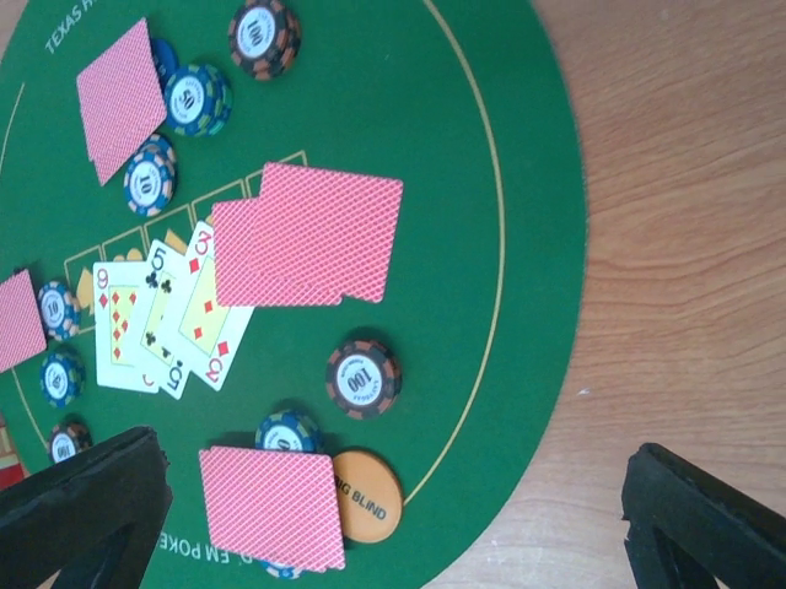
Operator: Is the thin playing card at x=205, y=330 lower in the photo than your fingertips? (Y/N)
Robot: N.
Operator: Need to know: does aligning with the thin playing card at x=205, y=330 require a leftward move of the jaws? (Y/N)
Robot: Y
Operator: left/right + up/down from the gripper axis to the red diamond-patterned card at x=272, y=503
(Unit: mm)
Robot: The gripper should go 73 millimeters left and 155 millimeters down.
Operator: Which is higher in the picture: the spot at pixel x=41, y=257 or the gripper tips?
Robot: In the picture, the spot at pixel x=41, y=257 appears higher than the gripper tips.
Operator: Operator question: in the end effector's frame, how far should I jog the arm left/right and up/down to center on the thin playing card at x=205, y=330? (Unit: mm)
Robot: To line the gripper up with the thin playing card at x=205, y=330 in its own frame, it should move 122 millimeters left and 79 millimeters down.
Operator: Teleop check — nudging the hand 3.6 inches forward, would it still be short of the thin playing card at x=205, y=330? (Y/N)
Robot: Y
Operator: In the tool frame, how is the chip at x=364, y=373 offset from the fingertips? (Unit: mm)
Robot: In the end effector's own frame, reaching the chip at x=364, y=373 takes a move of 18 millimeters left, 70 millimeters down and 130 millimeters forward.
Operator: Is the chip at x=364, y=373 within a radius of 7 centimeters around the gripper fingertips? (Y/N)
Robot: N
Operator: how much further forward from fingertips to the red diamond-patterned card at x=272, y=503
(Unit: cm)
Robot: About 12.1 centimeters along the axis.
